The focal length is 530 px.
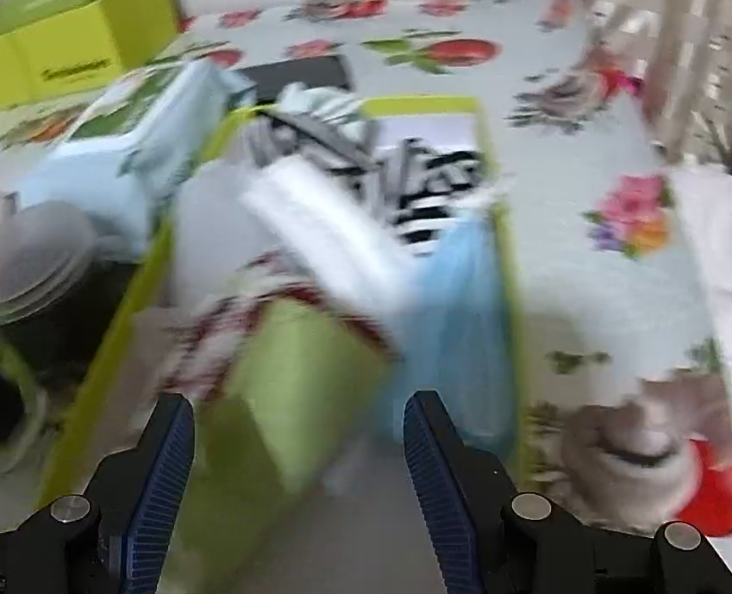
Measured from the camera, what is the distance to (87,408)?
0.178 m

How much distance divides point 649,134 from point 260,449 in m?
0.252

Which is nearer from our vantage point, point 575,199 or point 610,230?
point 610,230

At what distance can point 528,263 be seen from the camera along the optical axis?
24.8cm

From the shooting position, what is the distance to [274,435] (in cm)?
14.1

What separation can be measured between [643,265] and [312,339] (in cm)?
16.6

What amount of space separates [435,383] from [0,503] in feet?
0.614

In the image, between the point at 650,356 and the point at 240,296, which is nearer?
the point at 240,296

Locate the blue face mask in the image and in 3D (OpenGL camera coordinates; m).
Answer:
(455,338), at (0.029, -0.013, -0.171)

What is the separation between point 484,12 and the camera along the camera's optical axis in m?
0.489

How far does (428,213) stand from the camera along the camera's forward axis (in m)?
0.230

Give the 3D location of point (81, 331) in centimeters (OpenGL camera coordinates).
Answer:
(-12.4, -1.7, -21.0)

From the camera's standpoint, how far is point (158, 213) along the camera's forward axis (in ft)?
0.798

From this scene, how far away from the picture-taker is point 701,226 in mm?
441

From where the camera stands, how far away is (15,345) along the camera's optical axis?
7.46 inches

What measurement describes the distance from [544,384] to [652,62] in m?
0.485

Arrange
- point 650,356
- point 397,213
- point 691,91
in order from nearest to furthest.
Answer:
point 650,356 < point 397,213 < point 691,91

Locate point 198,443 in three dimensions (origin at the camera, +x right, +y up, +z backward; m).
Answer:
(-0.045, -0.041, -0.136)
